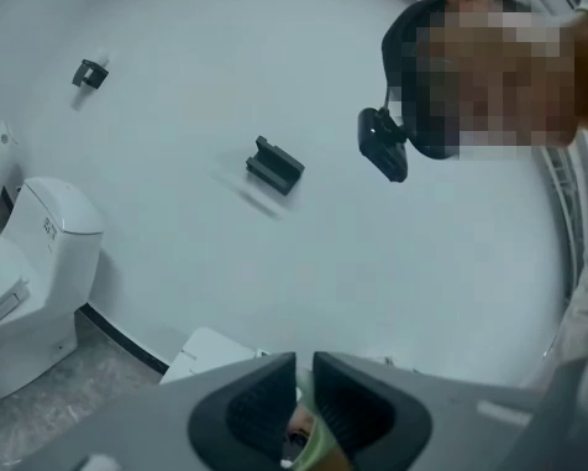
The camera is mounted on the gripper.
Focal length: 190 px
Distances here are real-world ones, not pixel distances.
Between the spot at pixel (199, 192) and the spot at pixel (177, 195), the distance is 9.2 cm.
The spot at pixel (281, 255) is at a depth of 67.9 cm.
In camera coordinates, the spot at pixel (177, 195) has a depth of 64.2 cm.
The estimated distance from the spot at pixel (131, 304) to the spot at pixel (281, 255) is 71.4 cm.
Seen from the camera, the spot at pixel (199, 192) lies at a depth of 64.8 cm.
